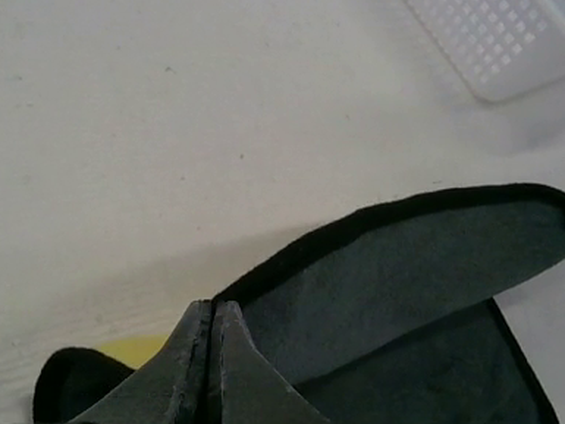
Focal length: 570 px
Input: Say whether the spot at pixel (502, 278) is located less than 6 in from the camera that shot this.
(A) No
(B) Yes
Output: (A)
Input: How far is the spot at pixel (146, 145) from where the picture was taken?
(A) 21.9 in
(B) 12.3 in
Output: (B)
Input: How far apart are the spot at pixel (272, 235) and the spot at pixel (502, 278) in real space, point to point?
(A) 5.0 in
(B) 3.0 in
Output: (A)
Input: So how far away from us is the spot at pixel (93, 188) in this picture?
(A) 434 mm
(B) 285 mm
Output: (B)
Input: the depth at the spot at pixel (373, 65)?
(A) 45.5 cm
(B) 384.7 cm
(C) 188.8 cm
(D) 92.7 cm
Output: (A)
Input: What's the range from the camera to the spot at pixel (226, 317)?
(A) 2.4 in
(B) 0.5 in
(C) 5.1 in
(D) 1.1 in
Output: (C)
